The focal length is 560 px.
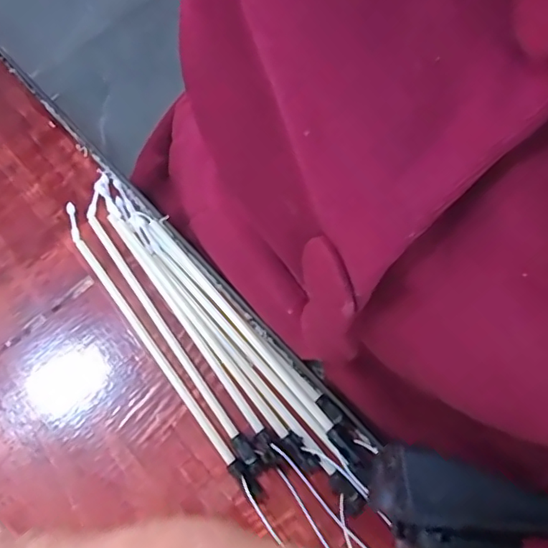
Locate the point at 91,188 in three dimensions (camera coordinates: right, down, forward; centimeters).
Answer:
(-13.0, -6.1, 38.8)

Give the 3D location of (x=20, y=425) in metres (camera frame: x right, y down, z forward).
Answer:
(-0.158, 0.095, 0.335)

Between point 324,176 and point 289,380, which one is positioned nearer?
point 324,176

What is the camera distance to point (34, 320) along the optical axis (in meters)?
0.357

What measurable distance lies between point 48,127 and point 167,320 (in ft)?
0.586

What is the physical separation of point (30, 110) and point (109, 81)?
897 mm

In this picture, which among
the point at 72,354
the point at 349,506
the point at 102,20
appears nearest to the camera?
the point at 349,506

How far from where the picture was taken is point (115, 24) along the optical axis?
1292 mm

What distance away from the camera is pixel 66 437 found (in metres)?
0.330

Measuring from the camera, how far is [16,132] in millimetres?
404

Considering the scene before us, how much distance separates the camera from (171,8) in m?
1.320

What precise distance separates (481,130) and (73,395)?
28.5 cm

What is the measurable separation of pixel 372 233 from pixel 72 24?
1341 mm

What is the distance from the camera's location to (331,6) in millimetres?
165

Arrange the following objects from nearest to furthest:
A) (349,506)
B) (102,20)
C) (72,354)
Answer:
(349,506) < (72,354) < (102,20)

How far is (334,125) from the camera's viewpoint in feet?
0.582

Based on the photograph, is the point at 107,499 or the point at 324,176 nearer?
the point at 324,176

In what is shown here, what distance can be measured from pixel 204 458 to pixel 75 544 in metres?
0.147

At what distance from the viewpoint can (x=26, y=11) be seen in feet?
3.855

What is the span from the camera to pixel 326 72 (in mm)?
172

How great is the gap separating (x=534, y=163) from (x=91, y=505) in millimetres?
293

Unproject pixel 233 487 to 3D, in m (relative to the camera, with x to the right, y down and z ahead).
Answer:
(-0.024, 0.126, 0.325)
